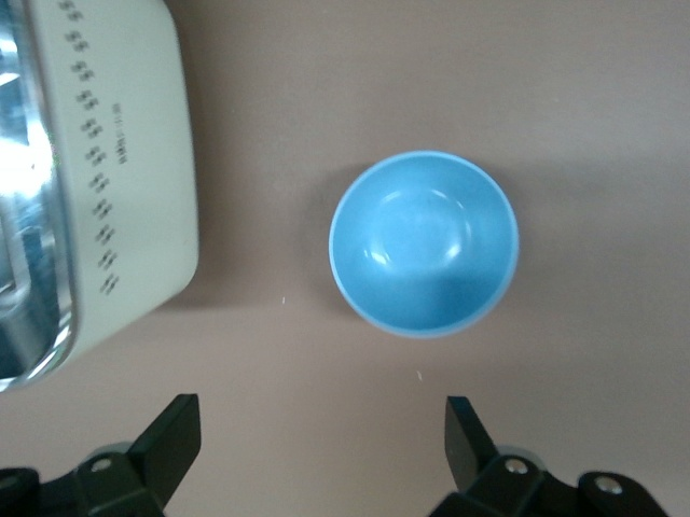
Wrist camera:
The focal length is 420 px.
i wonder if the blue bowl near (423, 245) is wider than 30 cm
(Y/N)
N.

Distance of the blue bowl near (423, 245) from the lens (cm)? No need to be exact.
Estimated at 34 cm.

